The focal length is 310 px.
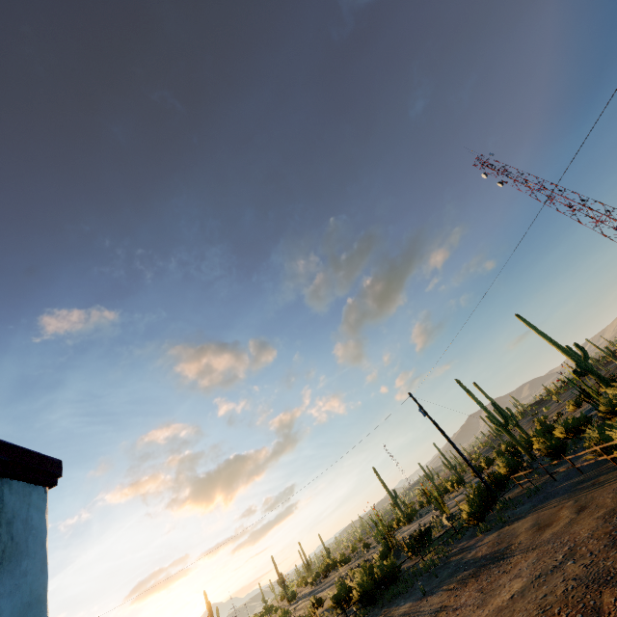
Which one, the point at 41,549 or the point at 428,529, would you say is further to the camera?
the point at 428,529

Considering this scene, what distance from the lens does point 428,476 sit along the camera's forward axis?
67.9 meters

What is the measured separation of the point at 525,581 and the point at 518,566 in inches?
78.3

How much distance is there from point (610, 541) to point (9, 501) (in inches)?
465

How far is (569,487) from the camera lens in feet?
47.4

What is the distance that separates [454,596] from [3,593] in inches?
569

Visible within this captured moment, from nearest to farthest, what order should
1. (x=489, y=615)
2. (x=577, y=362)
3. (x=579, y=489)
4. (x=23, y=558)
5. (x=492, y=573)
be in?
1. (x=23, y=558)
2. (x=489, y=615)
3. (x=492, y=573)
4. (x=579, y=489)
5. (x=577, y=362)

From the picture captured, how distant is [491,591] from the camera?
9.52 m

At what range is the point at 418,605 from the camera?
12820 mm

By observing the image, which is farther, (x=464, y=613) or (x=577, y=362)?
(x=577, y=362)

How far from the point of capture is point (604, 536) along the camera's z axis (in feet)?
25.9

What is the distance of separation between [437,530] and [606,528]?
21.3m

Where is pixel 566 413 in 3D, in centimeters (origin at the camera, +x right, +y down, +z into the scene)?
(5528, 2242, 6612)

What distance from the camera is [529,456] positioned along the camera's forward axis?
27.0 m

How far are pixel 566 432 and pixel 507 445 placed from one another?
42.4 metres

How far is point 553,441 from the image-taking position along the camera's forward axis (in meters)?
21.9

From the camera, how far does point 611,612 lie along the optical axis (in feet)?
17.5

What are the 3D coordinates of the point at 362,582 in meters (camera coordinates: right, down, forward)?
(3.23, 16.24, 18.27)

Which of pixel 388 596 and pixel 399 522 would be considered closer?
pixel 388 596

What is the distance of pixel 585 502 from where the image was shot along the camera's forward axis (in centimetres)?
1152

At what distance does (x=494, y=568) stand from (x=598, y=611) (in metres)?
7.16

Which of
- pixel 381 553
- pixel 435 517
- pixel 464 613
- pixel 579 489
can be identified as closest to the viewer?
pixel 464 613

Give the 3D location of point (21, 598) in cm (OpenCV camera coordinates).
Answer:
(-218, 220, 234)
